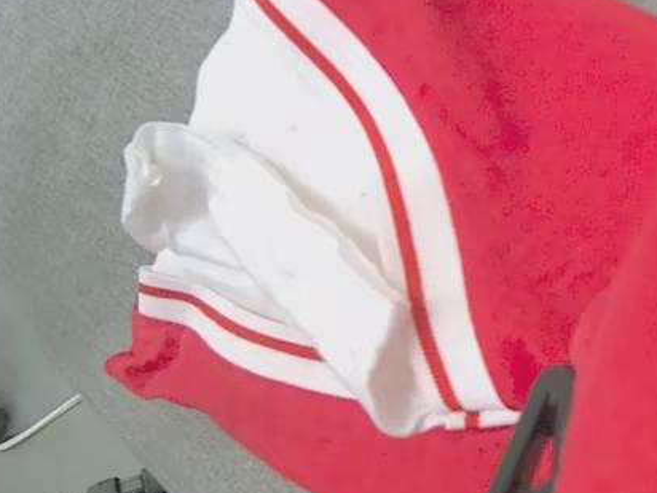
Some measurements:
- Quick check: how far is the spot at pixel [334, 359] from the spot at pixel [246, 383], in millimetres?
- 68 millimeters.
- Estimate how far the spot at pixel [51, 310] lies from the spot at pixel [114, 184] in the physical scene. I need it in millimetres.
- 61 millimeters.
- Do you think the spot at pixel [85, 2] or the spot at pixel [279, 449] is closer to the camera?
- The spot at pixel [279, 449].
